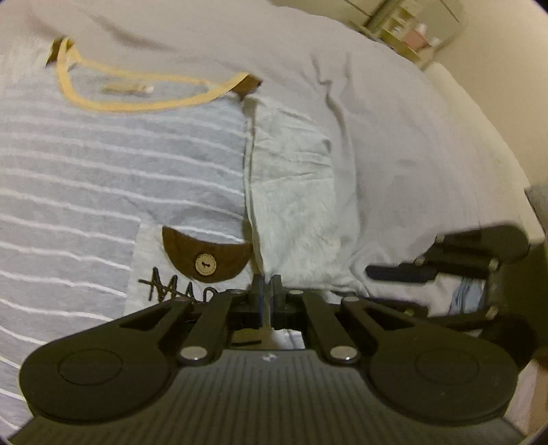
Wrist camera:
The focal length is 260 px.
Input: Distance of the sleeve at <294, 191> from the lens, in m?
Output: Approx. 0.215 m
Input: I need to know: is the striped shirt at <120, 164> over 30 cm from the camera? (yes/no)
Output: No
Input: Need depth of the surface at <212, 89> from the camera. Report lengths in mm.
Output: Approx. 240 mm
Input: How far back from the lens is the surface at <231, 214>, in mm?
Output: Approx. 195 mm
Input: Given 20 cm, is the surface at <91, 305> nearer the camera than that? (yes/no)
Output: Yes
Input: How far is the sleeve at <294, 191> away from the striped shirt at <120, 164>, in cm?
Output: Approx. 14.5 cm
